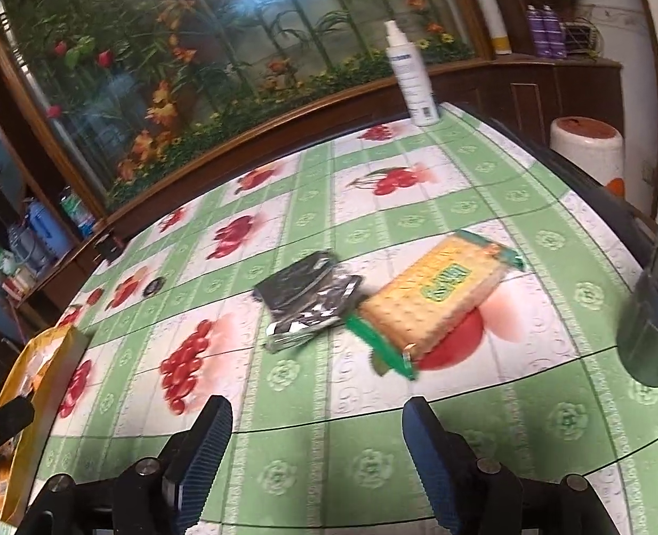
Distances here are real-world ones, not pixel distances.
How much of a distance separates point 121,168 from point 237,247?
128.2 cm

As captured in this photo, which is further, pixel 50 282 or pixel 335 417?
pixel 50 282

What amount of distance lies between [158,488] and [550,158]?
1.185 feet

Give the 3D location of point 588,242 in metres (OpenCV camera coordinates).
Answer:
(0.183, -0.026, 0.178)

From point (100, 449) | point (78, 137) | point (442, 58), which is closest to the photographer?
point (100, 449)

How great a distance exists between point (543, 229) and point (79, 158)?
5.613ft

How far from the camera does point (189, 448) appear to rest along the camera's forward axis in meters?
0.074

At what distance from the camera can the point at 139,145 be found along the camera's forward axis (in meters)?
1.150

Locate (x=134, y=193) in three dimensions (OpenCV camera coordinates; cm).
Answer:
(-86.5, -36.3, 127.6)

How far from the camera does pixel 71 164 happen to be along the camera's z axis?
1130 millimetres

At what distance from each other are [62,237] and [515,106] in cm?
216.1

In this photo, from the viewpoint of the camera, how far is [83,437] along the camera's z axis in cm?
21.9

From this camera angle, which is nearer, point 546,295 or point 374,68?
point 546,295

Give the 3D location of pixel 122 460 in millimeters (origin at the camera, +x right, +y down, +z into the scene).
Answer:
(-159, 142, 182)

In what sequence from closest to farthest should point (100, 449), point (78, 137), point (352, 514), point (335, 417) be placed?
point (352, 514) → point (335, 417) → point (100, 449) → point (78, 137)

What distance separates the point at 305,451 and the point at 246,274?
0.195 metres

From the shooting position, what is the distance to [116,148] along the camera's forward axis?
1.175 meters

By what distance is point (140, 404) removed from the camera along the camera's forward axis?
0.736 feet

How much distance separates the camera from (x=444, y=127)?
1.396 ft

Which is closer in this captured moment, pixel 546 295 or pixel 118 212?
pixel 546 295

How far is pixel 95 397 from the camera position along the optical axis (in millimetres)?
258

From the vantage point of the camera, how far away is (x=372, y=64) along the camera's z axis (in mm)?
1054

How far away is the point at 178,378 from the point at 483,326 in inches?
8.78
